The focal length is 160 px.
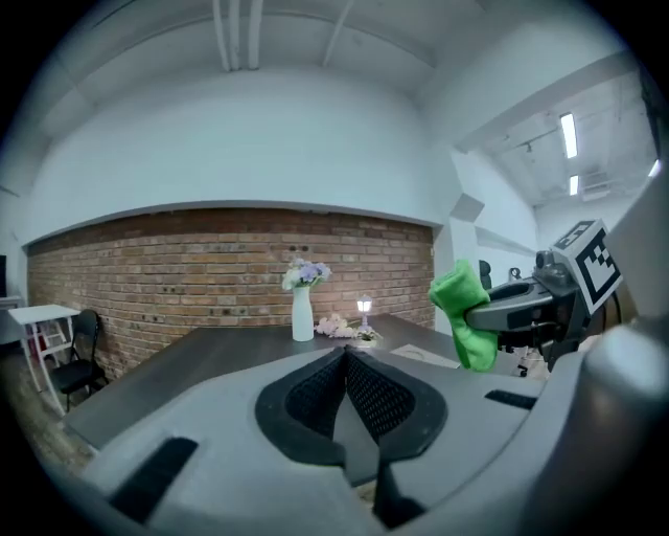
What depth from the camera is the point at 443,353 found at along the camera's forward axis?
45.4 cm

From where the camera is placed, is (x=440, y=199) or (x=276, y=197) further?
(x=440, y=199)

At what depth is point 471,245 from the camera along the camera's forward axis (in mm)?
1133

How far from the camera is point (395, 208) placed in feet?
3.147

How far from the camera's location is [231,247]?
0.785 meters

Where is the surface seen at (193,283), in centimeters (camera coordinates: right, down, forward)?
(-81.6, 8.8, 70.4)

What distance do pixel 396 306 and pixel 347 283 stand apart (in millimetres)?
416

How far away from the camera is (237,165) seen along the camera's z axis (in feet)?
2.222

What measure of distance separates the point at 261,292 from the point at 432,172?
1587 millimetres

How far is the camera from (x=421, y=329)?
2.322 ft

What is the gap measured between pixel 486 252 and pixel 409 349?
6.884 feet

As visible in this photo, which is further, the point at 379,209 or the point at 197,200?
the point at 379,209

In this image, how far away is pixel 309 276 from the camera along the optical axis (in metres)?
0.638

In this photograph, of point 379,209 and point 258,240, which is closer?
point 258,240

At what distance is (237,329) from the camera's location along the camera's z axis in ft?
2.399

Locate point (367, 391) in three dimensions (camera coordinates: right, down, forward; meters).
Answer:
(0.017, 0.072, 0.078)

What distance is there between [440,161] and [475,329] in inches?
57.80
